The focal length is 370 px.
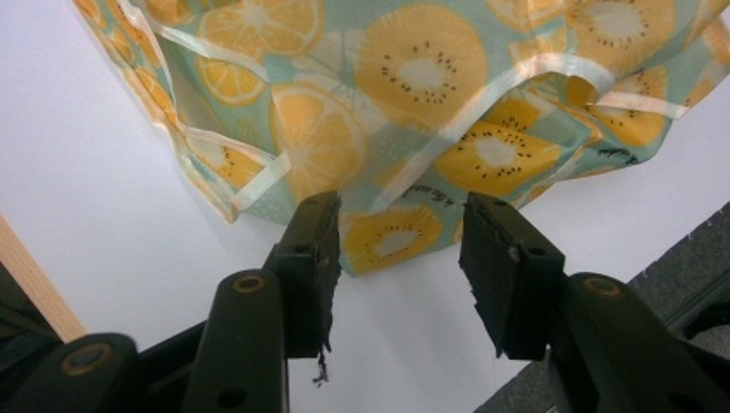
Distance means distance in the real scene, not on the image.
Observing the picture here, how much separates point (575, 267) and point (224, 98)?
21.8 centimetres

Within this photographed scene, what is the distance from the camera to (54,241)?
174 mm

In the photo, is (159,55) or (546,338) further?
(159,55)

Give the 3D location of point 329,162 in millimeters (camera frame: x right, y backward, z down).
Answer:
(-12, -134, -16)

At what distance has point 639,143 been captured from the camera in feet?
0.579

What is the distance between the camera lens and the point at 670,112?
178 millimetres

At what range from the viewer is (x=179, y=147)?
0.578ft

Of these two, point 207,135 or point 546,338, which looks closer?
point 546,338

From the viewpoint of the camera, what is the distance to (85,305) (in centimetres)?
17.6

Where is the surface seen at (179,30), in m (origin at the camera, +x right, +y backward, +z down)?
(-0.074, -0.150, -0.072)

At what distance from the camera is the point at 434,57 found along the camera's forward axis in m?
0.135

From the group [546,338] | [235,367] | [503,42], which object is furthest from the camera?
[503,42]

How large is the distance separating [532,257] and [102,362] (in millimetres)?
74

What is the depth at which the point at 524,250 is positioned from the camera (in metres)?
0.075

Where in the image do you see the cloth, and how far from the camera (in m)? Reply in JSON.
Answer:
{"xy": [396, 233], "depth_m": 0.170}

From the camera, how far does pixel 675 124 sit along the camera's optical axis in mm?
245

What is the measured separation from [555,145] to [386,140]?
67 millimetres

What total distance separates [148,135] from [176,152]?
20 mm
